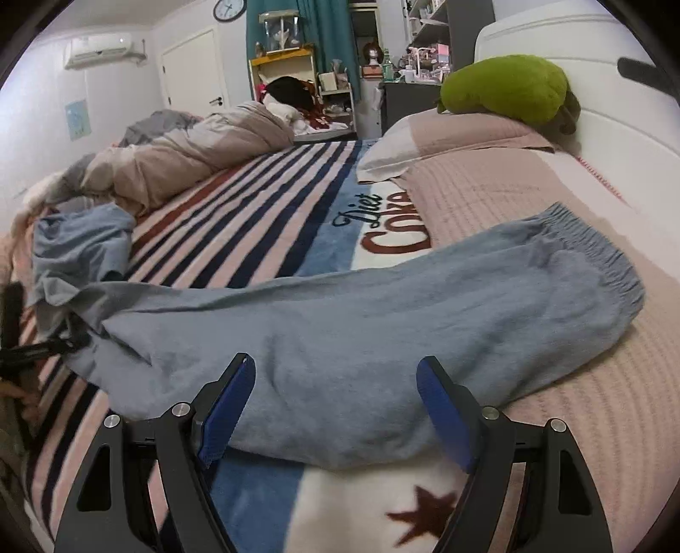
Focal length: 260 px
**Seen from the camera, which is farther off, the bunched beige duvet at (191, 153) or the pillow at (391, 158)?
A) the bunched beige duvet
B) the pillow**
A) the bunched beige duvet

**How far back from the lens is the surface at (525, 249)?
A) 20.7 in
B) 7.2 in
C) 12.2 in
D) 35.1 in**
B) 7.2 in

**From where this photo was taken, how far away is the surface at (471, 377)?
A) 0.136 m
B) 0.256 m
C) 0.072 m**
A) 0.136 m

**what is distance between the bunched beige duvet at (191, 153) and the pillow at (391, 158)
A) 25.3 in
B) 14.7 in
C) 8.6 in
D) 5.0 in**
A) 25.3 in

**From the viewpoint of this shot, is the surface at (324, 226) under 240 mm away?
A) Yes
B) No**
B) No

